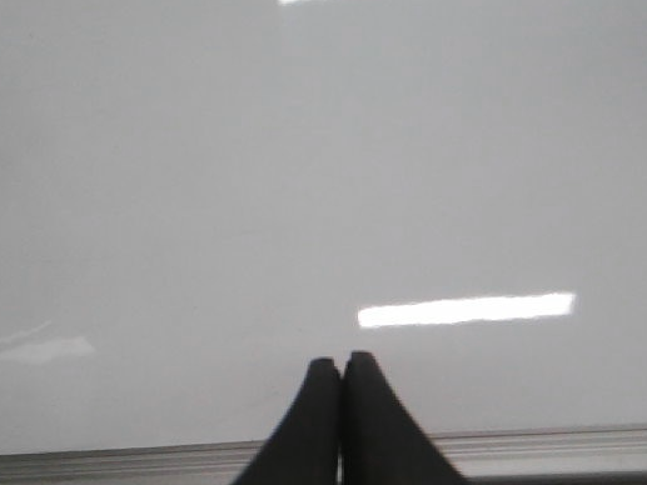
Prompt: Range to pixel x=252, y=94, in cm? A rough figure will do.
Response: Approximately 28cm

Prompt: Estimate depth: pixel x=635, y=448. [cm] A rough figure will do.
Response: Approximately 24cm

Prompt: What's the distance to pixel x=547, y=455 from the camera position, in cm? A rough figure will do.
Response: Approximately 24cm

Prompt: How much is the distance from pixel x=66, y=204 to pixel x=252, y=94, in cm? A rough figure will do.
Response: Approximately 10cm

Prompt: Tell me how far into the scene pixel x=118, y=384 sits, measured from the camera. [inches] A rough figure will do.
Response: Approximately 11in

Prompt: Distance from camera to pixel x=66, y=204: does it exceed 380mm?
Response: No

